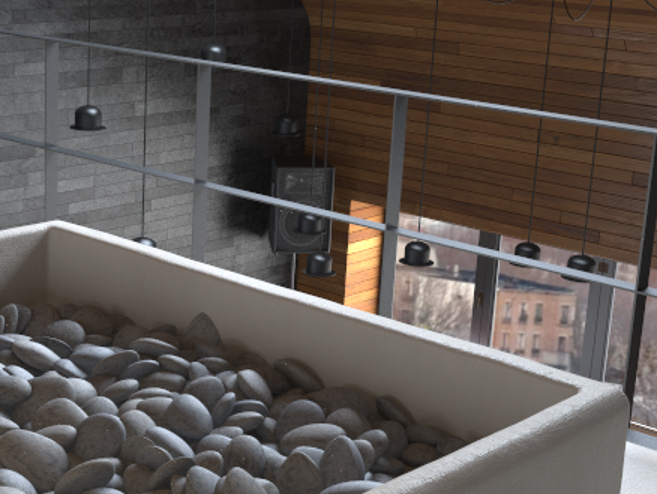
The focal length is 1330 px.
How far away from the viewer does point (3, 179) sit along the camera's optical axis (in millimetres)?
8504

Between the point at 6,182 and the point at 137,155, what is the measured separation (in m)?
1.17

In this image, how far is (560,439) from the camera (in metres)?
2.59

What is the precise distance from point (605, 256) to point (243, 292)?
6315 millimetres

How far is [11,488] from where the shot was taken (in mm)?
2479

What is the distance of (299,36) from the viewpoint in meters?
10.5

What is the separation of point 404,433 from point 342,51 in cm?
772

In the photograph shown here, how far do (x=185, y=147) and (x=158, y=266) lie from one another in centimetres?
629

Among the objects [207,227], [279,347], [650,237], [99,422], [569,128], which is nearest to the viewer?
[99,422]

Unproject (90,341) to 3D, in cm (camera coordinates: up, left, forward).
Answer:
(-25, 62, 345)

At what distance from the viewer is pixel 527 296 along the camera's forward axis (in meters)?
10.3

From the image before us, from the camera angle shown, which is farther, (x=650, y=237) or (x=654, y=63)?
(x=654, y=63)

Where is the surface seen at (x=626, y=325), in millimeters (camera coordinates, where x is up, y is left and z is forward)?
(-561, -2120, 9845)

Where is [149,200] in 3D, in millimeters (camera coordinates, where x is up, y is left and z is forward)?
(338, 1300, 9586)

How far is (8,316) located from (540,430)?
1637 mm

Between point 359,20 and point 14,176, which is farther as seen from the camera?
point 359,20

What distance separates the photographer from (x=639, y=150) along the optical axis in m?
9.04

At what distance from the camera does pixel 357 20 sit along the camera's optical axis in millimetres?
10244

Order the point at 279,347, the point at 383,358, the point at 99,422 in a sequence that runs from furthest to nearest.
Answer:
1. the point at 279,347
2. the point at 383,358
3. the point at 99,422

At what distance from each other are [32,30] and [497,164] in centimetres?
346

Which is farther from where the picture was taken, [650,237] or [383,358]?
[650,237]

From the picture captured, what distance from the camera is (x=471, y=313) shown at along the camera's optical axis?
35.0 feet

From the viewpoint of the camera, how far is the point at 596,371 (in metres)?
10.0
